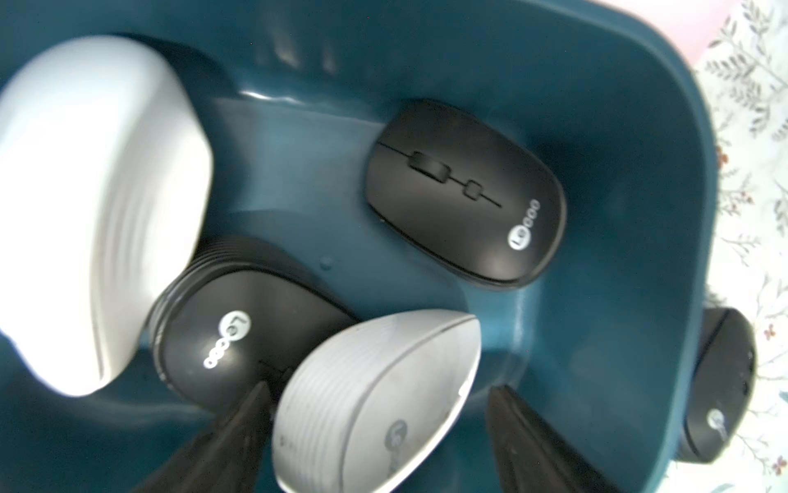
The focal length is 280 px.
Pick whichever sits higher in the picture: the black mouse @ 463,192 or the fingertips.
the black mouse @ 463,192
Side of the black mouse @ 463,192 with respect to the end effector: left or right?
right
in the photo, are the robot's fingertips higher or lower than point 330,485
higher
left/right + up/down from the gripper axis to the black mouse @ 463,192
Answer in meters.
right by 0.031 meters, then up by 0.055 meters
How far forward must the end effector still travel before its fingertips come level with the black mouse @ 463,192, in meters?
approximately 0.043 meters
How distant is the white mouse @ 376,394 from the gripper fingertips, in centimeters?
approximately 1.9 centimeters
